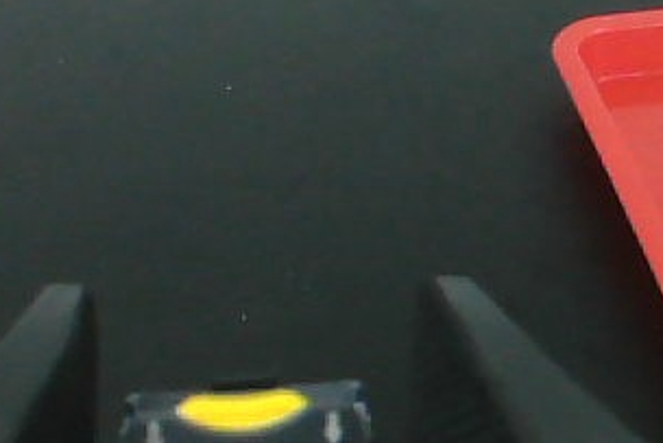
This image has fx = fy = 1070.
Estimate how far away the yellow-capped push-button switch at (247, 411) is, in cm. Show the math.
Actual size ≈ 1.2 cm
Endpoints: (180, 416), (304, 408)
Size in the image = √((304 − 180)² + (416 − 408)²) = 124 px
Depth = focal length × actual size ÷ size in the image = 1070 × 1.2 ÷ 124 = 10.4 cm
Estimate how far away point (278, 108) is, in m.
0.64
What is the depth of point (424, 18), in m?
0.70
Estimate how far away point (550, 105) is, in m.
0.61
